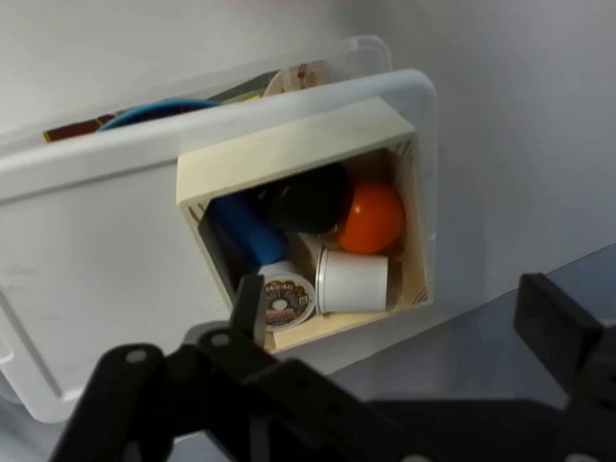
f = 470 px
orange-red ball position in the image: (369,218)
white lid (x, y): (85,256)
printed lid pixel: (287,301)
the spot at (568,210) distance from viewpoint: 55.8 cm
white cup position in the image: (354,282)
